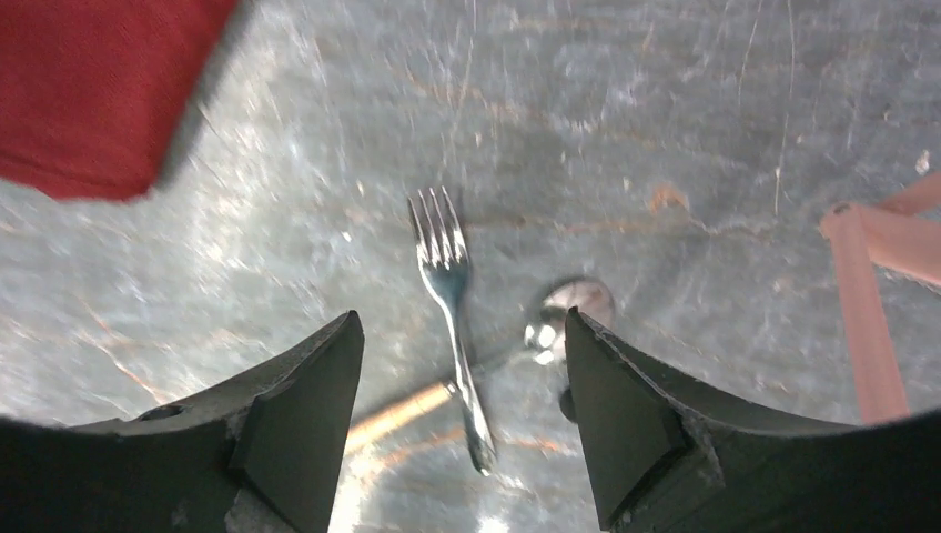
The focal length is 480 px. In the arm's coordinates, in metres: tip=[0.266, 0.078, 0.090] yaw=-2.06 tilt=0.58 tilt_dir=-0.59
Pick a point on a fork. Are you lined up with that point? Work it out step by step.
Fork: at (436, 224)
Going straight down, the gripper lands at: (452, 248)
Gap right in the image ~ -0.007 m
Gap up in the image ~ 0.012 m
Image right, in the arm's axes = (cos(yaw), sin(yaw)) = (cos(-2.06), sin(-2.06)) = (-0.470, -0.883)
Image up, in the arm's axes = (-sin(yaw), cos(yaw)) = (0.883, -0.470)
Move = gap right * image right + gap up * image up = -0.007 * (-0.470, -0.883) + 0.012 * (0.883, -0.470) = (0.014, 0.001) m
Goal = tip + move = (0.266, 0.078) + (0.014, 0.001) = (0.280, 0.079) m
Length of the move = sqrt(0.014**2 + 0.001**2) = 0.014 m
Lined up (within 0.02 m)? 0.014 < 0.02, so yes
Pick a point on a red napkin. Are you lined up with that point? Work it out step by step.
Red napkin: at (102, 58)
Going straight down, the gripper lands at: (452, 248)
Gap right in the image ~ -0.135 m
Gap up in the image ~ 0.082 m
Image right, in the arm's axes = (cos(yaw), sin(yaw)) = (cos(-2.06), sin(-2.06)) = (-0.470, -0.883)
Image up, in the arm's axes = (-sin(yaw), cos(yaw)) = (0.883, -0.470)
Move = gap right * image right + gap up * image up = -0.135 * (-0.470, -0.883) + 0.082 * (0.883, -0.470) = (0.136, 0.081) m
Goal = tip + move = (0.266, 0.078) + (0.136, 0.081) = (0.402, 0.159) m
Length of the move = sqrt(0.136**2 + 0.081**2) = 0.158 m
Lined up (within 0.02 m)? 0.158 >= 0.02, so no
